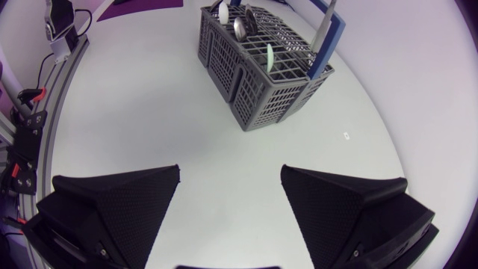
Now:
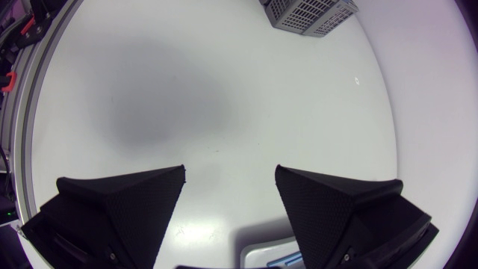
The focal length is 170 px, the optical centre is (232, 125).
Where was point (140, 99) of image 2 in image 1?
hidden
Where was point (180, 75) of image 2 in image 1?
[168, 227]
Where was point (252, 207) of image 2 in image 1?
out of view
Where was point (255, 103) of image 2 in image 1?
[241, 232]
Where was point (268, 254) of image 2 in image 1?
out of view
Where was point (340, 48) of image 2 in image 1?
[323, 107]
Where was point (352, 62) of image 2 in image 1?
[338, 115]
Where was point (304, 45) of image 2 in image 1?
[282, 136]
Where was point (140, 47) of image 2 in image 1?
hidden
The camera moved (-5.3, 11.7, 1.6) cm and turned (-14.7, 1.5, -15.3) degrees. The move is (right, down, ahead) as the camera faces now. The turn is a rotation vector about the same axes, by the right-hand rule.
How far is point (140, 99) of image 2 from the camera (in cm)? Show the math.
In image 1: hidden, so can't triangulate
Depth by eye ~ 16.9 cm
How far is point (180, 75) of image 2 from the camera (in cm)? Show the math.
In image 1: (168, 227)
Lens distortion: too large to triangulate
Depth by eye ~ 18.9 cm
